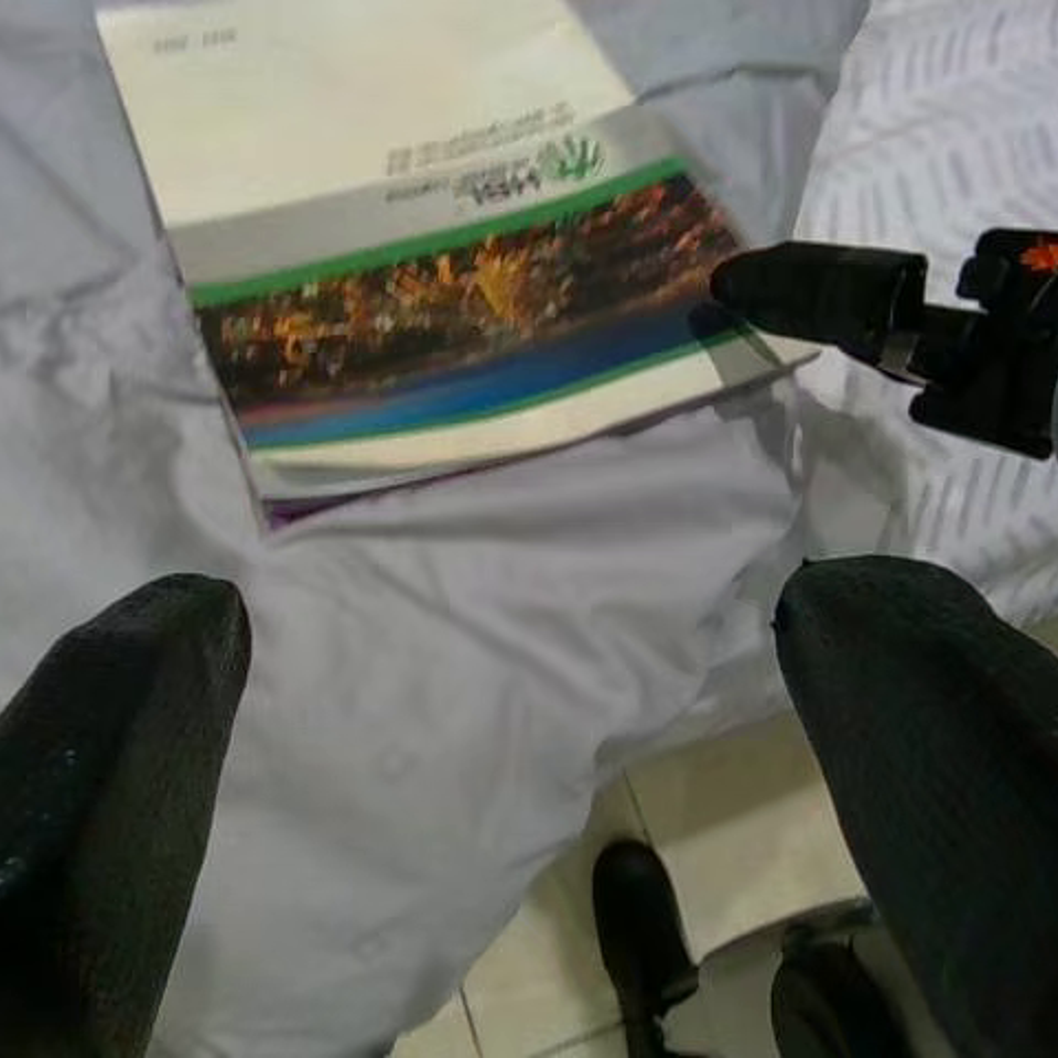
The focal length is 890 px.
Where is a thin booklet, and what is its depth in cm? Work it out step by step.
Position in the image: (446, 252)
Endpoints: (183, 275), (659, 121)
Apparent size = sqrt((659 - 183)^2 + (275 - 121)^2) = 500 px
Real size: about 20.1 cm
Depth = focal length * real size / apparent size = 890 * 20.1 / 500 = 35.8 cm
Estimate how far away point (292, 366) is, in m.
0.305
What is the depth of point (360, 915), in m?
0.272
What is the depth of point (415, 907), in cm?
27.9
